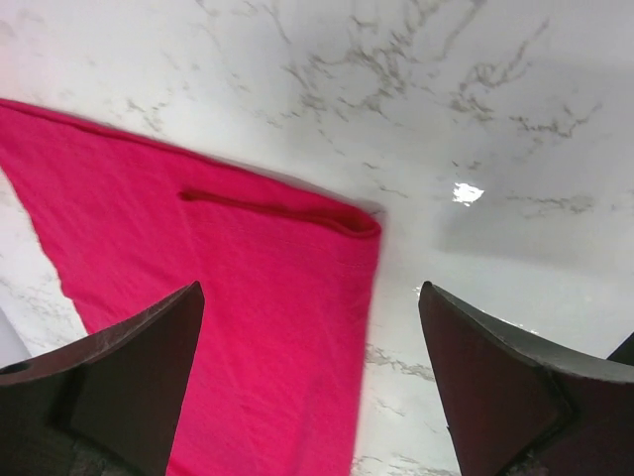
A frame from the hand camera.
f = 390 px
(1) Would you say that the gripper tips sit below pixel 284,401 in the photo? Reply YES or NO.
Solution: NO.
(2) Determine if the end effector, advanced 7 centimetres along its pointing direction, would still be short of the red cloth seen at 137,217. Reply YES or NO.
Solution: YES.
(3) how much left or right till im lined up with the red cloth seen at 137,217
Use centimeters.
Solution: 11.9 left
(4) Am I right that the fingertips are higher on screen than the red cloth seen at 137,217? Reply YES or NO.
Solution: NO.
